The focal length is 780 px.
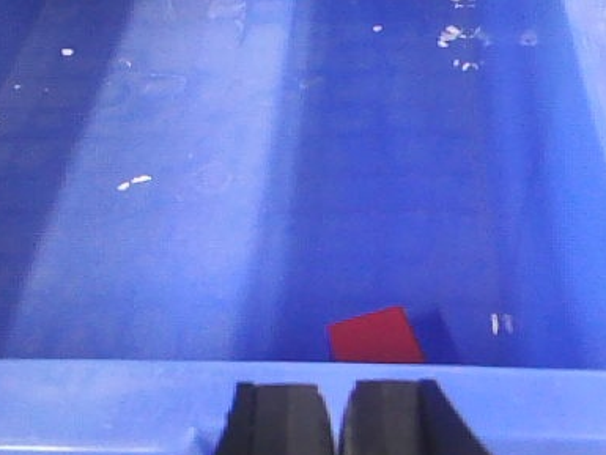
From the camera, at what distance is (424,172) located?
1.452ft

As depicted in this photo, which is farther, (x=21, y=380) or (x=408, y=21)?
(x=408, y=21)

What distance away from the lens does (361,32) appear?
0.536 metres

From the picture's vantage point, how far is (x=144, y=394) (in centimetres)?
17.3

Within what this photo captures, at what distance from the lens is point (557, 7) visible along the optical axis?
26.4cm

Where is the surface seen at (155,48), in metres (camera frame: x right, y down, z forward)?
(-0.102, -0.124, 0.541)

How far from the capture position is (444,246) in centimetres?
40.4

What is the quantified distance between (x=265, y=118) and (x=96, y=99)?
0.371 ft

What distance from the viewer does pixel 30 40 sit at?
55.5 centimetres

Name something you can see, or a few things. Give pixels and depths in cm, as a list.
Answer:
- red block (375, 336): 33.9 cm

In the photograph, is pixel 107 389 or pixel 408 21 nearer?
pixel 107 389

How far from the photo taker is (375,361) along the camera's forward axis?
0.328 meters

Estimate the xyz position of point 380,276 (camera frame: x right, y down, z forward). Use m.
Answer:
(0.039, 0.025, 0.396)

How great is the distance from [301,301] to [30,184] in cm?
18.4

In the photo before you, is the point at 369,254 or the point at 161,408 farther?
the point at 369,254

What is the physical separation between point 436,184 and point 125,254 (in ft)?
0.574

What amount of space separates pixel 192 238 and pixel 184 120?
0.325 feet

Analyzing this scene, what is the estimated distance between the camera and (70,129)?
0.491 metres
